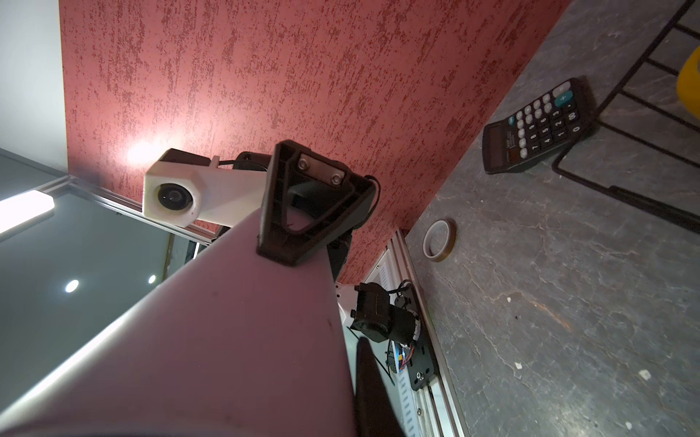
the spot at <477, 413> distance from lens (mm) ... 337
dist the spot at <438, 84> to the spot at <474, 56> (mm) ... 93
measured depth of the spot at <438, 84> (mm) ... 589
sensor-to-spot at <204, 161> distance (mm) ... 177
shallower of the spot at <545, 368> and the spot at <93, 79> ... spot at <545, 368>
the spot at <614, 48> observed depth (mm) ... 351
